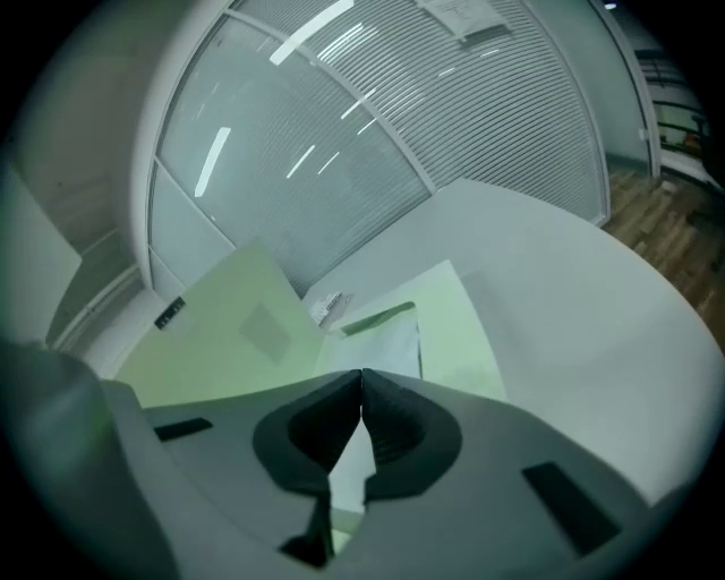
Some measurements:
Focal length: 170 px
Estimate depth: the point at column 427, row 182. Give it in millimetres. Just the number. Answer: 646
how far away is the point at column 397, row 261 from the camera in this shot
Give it in millimetres. Just the number. Answer: 462
Check whether the distance from the camera to the point at column 453, row 185 is below 1400 mm. Answer: Yes.
Work out how far the point at column 335, row 244 is from the camera's viewpoint. Give it in millimetres. Just the number. Answer: 900
depth of the point at column 225, row 247
Give it in millimetres. Just the number. Answer: 1010
Please tell me the depth of the point at column 468, row 280 as seen from the camera. Give it in millimetres. Just the number. Answer: 240
